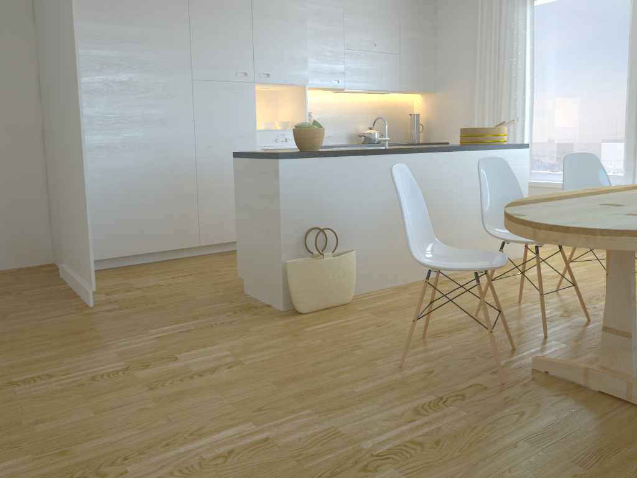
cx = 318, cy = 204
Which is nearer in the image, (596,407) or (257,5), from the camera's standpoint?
(596,407)

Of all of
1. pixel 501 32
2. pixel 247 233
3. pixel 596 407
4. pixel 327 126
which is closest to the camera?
pixel 596 407

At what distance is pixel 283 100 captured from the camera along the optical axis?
5.76 m

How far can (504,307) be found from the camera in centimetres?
329

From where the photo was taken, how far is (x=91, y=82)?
4268 millimetres

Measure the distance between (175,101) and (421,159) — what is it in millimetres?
2164

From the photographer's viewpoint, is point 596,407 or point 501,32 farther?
point 501,32

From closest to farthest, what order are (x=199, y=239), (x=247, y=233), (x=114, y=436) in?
(x=114, y=436) → (x=247, y=233) → (x=199, y=239)

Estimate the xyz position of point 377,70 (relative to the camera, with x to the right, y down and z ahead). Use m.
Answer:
(0.66, -1.49, 6.14)

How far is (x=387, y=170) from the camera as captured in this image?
369cm

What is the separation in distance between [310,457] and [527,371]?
112 centimetres

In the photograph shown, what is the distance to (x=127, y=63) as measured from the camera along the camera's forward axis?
441cm

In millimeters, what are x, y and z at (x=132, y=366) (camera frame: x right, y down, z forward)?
(-857, 747, 2540)

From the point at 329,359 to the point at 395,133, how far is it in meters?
4.70

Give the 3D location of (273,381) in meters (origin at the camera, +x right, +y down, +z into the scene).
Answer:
(-0.19, 0.76, 2.35)

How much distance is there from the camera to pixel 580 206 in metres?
2.26

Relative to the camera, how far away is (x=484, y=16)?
5.96 meters

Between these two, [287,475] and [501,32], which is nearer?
[287,475]

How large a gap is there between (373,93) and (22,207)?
3847 millimetres

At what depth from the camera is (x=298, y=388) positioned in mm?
2283

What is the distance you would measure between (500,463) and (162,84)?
12.7ft

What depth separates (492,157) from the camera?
322 centimetres

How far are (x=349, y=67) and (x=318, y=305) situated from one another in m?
3.36
